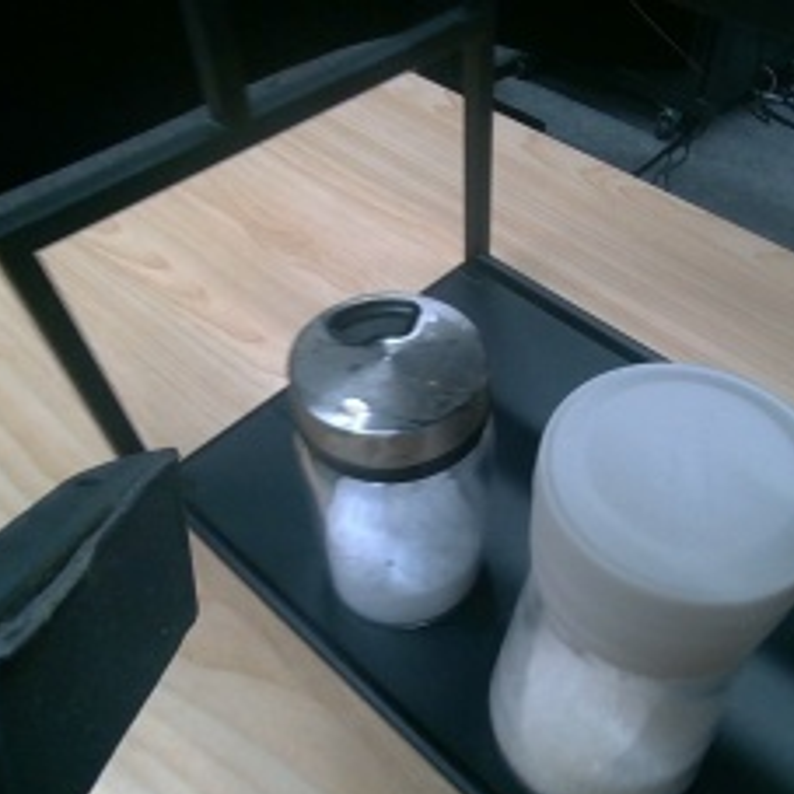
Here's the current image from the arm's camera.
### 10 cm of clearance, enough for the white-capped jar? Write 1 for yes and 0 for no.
1

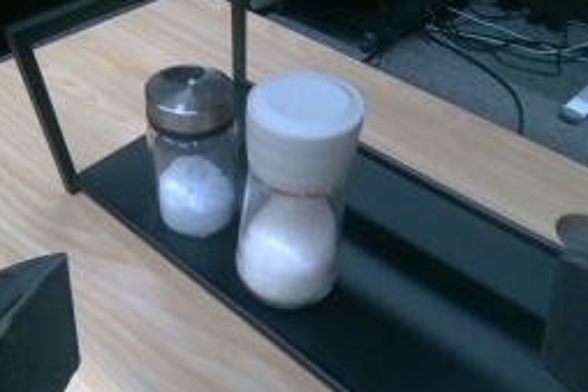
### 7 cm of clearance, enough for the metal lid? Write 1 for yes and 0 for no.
1

